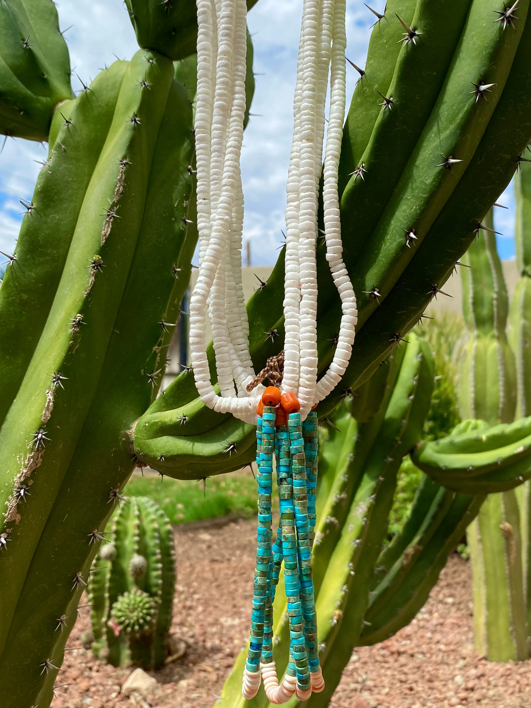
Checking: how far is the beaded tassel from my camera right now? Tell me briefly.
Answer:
0.35 meters or so.
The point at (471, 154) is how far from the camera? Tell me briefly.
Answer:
Maybe 0.36 meters.
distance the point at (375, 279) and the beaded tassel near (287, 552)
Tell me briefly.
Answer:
Looks like 0.13 meters.
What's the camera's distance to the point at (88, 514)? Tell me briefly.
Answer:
About 0.43 meters.
